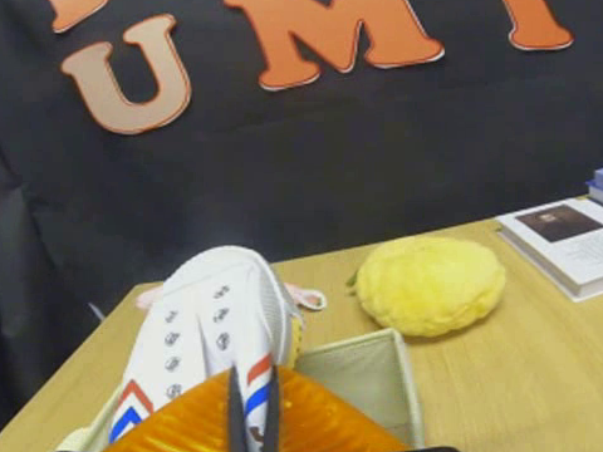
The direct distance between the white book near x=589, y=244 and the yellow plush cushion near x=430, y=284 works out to twenty-eight centimetres.
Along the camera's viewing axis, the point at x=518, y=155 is seventy-five centimetres out.
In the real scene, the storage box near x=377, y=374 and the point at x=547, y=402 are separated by nineteen centimetres, point to point.
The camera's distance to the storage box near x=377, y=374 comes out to twenty-four centimetres.
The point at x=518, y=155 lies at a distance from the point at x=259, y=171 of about fifty-three centimetres.
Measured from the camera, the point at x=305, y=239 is eighty-six centimetres away.
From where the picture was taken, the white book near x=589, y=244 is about forty-five centimetres away.
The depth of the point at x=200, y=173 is eighty-three centimetres.
